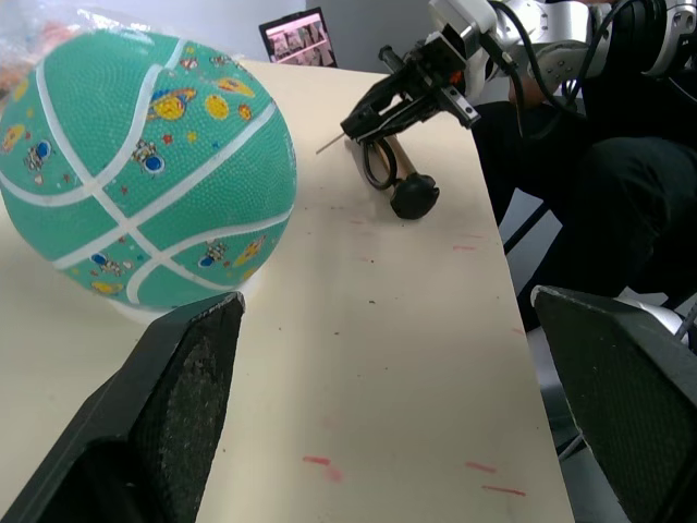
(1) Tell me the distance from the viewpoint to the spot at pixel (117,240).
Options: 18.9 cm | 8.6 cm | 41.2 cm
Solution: 18.9 cm
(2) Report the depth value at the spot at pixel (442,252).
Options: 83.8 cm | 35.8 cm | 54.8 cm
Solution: 35.8 cm
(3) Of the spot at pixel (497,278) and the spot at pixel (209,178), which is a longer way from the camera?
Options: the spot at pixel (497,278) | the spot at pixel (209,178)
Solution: the spot at pixel (497,278)
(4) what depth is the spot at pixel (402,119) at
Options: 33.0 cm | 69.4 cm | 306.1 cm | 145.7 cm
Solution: 33.0 cm
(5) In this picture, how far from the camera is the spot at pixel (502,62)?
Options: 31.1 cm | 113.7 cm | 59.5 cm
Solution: 31.1 cm
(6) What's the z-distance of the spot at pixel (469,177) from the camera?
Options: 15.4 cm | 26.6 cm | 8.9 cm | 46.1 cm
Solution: 46.1 cm
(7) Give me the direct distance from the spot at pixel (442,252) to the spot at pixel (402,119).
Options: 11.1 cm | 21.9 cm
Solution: 11.1 cm
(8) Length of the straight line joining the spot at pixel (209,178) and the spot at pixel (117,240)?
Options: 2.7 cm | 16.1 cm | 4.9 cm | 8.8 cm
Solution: 4.9 cm
